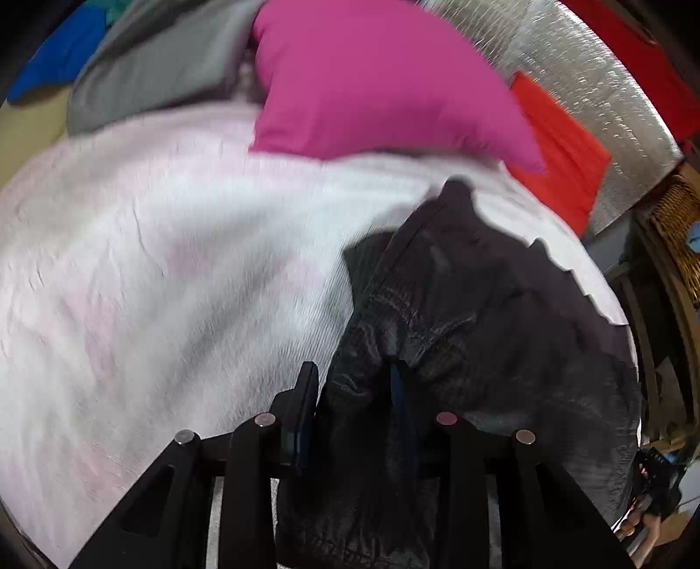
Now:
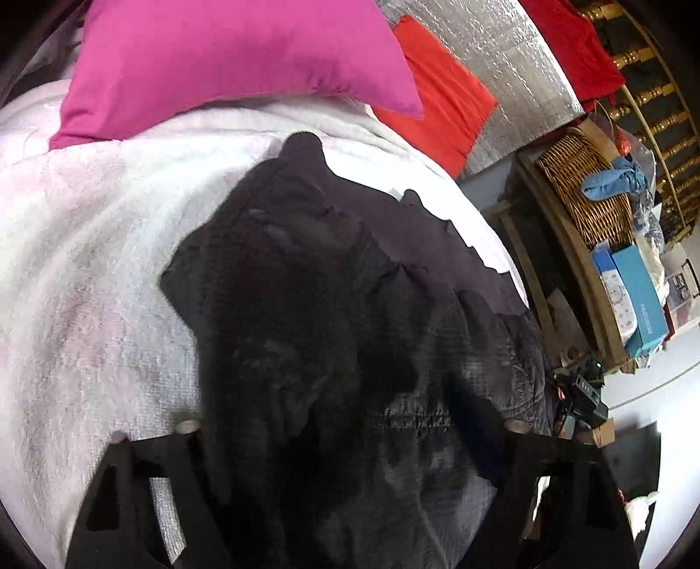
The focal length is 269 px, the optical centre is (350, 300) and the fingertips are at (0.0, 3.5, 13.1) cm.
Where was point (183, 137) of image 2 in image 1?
[364, 170]
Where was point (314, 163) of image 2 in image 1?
[467, 204]
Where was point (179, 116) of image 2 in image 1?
[358, 154]
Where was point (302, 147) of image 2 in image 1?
[458, 190]
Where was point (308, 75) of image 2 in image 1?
[455, 134]
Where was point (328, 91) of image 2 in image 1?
[470, 148]
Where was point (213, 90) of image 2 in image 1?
[385, 138]
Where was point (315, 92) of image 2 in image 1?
[461, 148]
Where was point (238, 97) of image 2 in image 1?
[403, 146]
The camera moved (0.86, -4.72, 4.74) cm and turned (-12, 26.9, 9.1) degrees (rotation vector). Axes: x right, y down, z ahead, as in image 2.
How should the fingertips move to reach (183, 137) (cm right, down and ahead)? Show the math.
Match in image 1: (364, 170)
Lens distortion: too large to triangulate
Estimated depth ≈ 14.0 cm
Right of the camera ≈ -12.0 cm
Down from the camera ≈ -11.8 cm
From the fingertips = (right, down, depth) - fingertips = (-12.0, -11.8, 14.0) - (0.0, 3.5, 13.1) = (-12.0, -15.3, 0.9) cm
Between the fingers? no
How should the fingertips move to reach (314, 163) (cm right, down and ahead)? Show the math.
Match in image 1: (467, 204)
Lens distortion: noticeable, but triangulation still works here
Without the rotation = (467, 204) rotated by (12, -26.9, -9.1) degrees = (318, 136)
Disparity in y = 136 - 163 = -27 px
Pixels from centre = 136 - 300 = -164 px
Depth = (focal length × move down - pixels from centre × move ahead) / disparity = (269 × (-4.72) - (-164) × 4.74) / (-27) = (-1269.68 - (-777.36)) / (-27) = -492.32 / (-27) = 18.2 cm
Right of the camera ≈ -2.7 cm
Down from the camera ≈ -10.2 cm
From the fingertips = (right, down, depth) - fingertips = (-2.7, -10.2, 18.2) - (0.0, 3.5, 13.1) = (-2.7, -13.7, 5.1) cm
Between the fingers? no
